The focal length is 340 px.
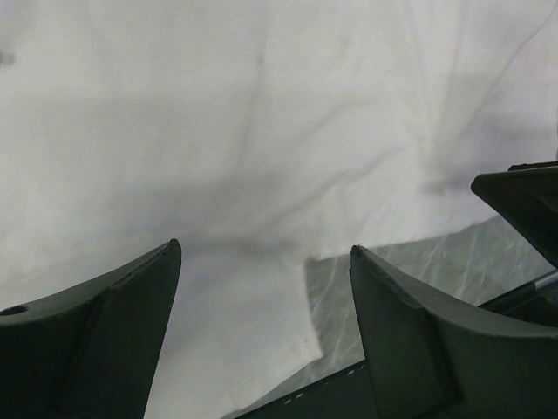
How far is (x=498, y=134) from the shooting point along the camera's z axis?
359 mm

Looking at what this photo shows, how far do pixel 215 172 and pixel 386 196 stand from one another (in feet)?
0.498

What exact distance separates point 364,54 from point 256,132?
0.111 meters

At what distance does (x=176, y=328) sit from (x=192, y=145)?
115 mm

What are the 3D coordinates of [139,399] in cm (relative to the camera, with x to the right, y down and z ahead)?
(-4.4, 6.0, 10.8)

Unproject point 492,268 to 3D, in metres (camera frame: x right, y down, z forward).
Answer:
(0.245, 0.065, 0.387)

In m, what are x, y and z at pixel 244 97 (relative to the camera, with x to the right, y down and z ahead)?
(-0.021, -0.073, 0.218)

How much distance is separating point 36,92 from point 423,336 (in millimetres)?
196

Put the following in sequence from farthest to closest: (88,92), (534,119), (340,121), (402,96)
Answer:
1. (534,119)
2. (402,96)
3. (340,121)
4. (88,92)

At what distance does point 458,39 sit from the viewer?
31.0 cm

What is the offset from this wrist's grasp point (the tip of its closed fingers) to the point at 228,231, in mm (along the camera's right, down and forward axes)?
(-26, -5, 75)

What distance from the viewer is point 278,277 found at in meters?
0.248

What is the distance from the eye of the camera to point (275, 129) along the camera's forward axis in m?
0.232

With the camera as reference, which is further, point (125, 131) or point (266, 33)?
point (266, 33)

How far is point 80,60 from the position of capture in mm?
173

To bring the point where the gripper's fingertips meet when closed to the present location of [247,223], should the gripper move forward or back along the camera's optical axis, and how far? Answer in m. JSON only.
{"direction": "forward", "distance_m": 0.081}

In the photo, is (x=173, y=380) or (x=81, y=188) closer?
(x=81, y=188)

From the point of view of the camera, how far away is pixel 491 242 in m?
0.379

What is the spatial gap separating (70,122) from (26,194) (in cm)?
4.2

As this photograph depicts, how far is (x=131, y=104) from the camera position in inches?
7.37

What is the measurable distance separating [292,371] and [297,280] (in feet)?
0.242

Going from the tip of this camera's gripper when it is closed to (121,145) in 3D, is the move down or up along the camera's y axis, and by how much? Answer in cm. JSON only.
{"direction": "up", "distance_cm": 5.4}

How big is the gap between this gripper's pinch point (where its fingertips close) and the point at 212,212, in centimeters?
7.9

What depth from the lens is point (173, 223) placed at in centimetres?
20.7

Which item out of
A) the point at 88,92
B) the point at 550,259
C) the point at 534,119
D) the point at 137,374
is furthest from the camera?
the point at 534,119

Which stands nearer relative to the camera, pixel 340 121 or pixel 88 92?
pixel 88 92

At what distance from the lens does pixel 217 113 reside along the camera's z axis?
0.692ft
